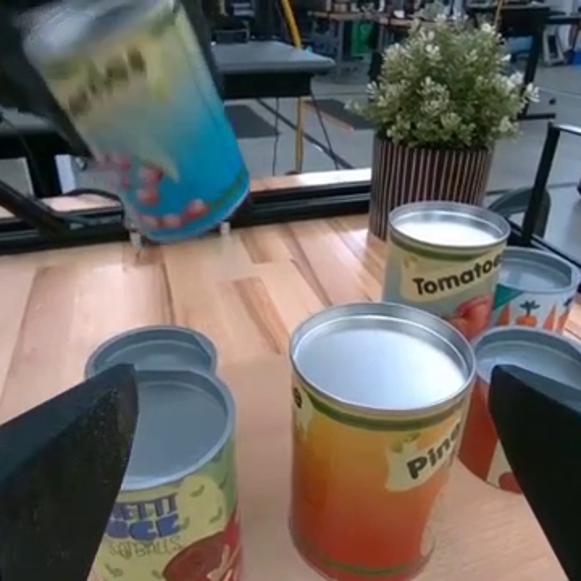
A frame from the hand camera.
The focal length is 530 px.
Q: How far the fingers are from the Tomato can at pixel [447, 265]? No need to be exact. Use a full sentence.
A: Right now, the Tomato can at pixel [447, 265] is 189 mm from the gripper tips.
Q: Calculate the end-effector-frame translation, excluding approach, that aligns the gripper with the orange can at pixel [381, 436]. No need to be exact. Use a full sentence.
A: In its own frame, the gripper should go toward the orange can at pixel [381, 436] by 25 mm right and 48 mm down.
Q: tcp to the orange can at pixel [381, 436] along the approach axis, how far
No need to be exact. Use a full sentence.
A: The orange can at pixel [381, 436] lies ahead of the gripper tips, along the gripper axis, by 49 mm.
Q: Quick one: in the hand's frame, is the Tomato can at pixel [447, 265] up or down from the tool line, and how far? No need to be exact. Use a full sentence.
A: The up/down offset of the Tomato can at pixel [447, 265] from the tool axis, in the end effector's frame, is 27 mm down.
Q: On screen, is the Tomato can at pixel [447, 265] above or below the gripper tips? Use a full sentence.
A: The Tomato can at pixel [447, 265] appears above the gripper tips in the photo.
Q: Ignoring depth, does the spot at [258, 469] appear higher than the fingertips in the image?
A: No.
